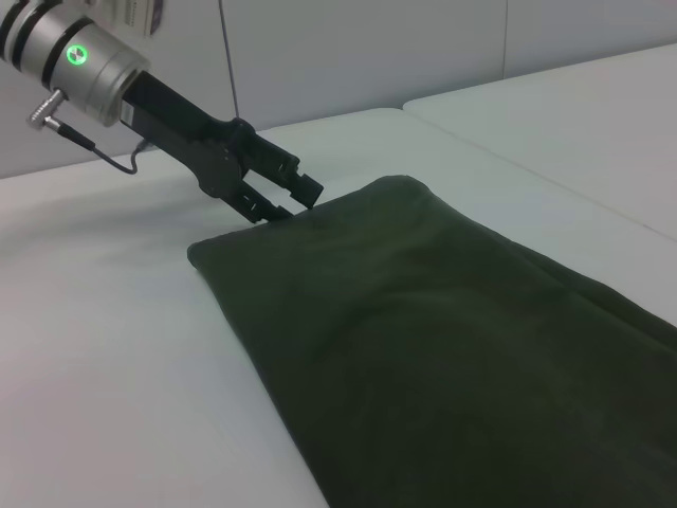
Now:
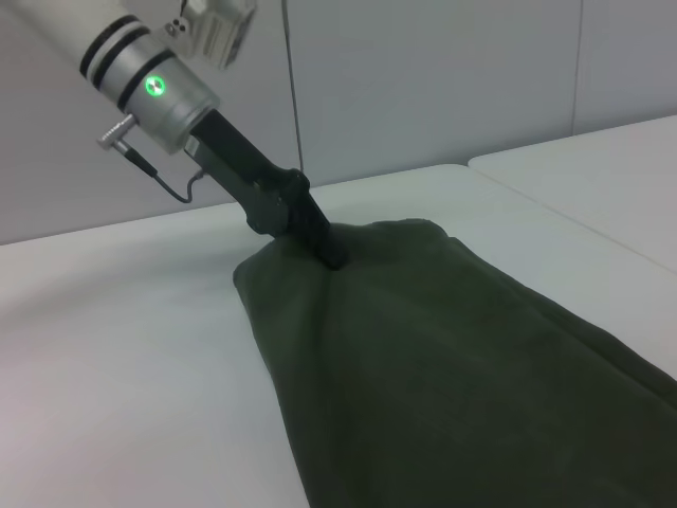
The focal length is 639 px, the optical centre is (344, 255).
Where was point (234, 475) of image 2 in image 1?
[174, 393]
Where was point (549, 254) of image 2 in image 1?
[477, 186]
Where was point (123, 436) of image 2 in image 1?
[62, 365]
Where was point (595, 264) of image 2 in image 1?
[519, 193]
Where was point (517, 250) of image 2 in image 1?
[448, 184]
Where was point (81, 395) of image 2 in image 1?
[18, 331]
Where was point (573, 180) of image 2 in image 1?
[503, 119]
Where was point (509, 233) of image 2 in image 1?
[440, 169]
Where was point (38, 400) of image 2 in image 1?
out of view
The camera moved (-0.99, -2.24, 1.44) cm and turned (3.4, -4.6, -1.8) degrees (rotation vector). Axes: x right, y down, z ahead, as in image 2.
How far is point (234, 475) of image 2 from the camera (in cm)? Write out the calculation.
Match in image 1: (174, 393)
Lens distortion: small
Without the rotation = (174, 393) rotated by (-3.4, 4.6, 1.8) degrees = (221, 426)
Shift in y = 426 − 475 = -49 px
Pixels from centre = 426 − 255 = 171 px
Depth = (focal length × move down − pixels from centre × move ahead) ÷ shift = (639 × (-2.24) − 171 × 1.44) ÷ (-49) = (-1431.36 − 246.24) ÷ (-49) = -1677.6 ÷ (-49) = 34.2 cm
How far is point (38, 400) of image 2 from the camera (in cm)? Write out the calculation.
Match in image 1: out of view, so can't triangulate
Depth by eye ≈ 42.8 cm
